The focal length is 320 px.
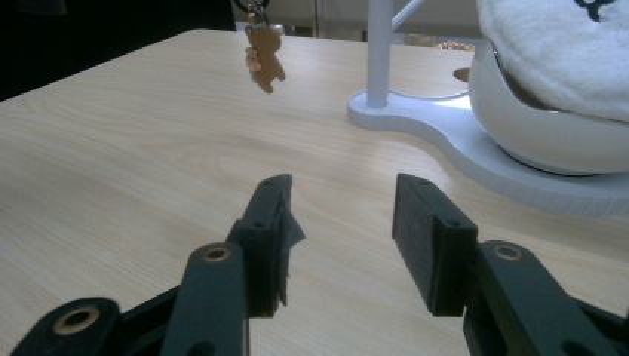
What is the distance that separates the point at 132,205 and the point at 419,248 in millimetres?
235

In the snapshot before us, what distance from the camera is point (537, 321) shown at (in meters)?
0.050

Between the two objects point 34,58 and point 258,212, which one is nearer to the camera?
point 258,212

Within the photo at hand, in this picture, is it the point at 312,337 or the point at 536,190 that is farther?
the point at 536,190

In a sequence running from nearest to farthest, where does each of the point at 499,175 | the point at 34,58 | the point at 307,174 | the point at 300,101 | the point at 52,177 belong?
the point at 499,175, the point at 307,174, the point at 52,177, the point at 300,101, the point at 34,58

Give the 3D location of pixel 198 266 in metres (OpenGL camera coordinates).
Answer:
(-0.023, -0.018, -0.064)

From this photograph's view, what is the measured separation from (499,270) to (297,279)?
0.451 feet

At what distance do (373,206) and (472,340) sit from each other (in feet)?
0.522

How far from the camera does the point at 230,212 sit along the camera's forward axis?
234 mm

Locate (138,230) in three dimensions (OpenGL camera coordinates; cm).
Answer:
(-12.4, -3.7, -22.7)

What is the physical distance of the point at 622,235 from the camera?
189mm

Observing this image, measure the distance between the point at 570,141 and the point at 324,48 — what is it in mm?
391

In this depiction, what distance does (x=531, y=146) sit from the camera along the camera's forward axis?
0.648 ft

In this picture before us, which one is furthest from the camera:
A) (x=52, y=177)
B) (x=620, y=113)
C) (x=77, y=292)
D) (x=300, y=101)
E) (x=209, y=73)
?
(x=209, y=73)

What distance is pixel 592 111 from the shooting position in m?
0.161

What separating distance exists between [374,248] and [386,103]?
0.163 metres

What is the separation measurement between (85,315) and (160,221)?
0.191 metres

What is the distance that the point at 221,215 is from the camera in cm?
23.2

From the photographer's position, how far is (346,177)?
253 mm

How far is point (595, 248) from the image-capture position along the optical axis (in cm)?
18.4

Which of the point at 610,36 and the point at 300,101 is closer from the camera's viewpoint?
the point at 610,36

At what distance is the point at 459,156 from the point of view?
247 mm

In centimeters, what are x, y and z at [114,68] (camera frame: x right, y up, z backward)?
(-31.0, 17.0, -49.9)
